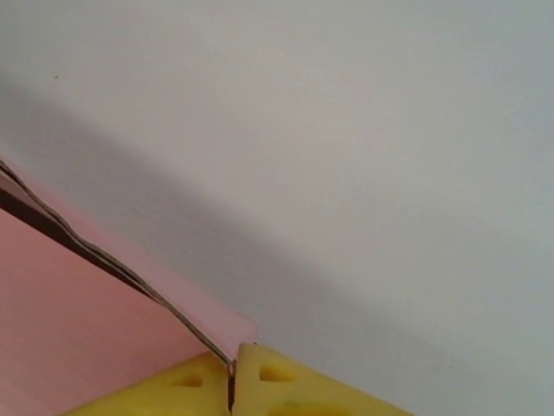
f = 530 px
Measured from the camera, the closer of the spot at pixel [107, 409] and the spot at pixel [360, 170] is the spot at pixel [107, 409].
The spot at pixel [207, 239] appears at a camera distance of 9.1 inches.
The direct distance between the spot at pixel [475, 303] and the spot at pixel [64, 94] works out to 8.5 inches.
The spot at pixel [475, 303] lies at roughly 9.6 inches from the camera.
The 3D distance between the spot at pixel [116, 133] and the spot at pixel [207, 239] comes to 2.8 inches.
